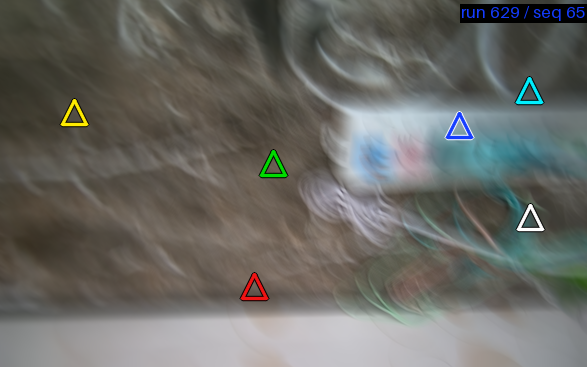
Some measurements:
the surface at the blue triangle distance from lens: 21.2 centimeters.
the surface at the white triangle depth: 31.1 centimeters.
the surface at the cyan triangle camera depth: 24.1 centimeters.
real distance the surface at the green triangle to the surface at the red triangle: 16.9 centimeters.
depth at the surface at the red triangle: 29.0 centimeters.
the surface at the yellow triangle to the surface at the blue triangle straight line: 37.9 centimeters.
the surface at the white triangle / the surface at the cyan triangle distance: 18.4 centimeters.
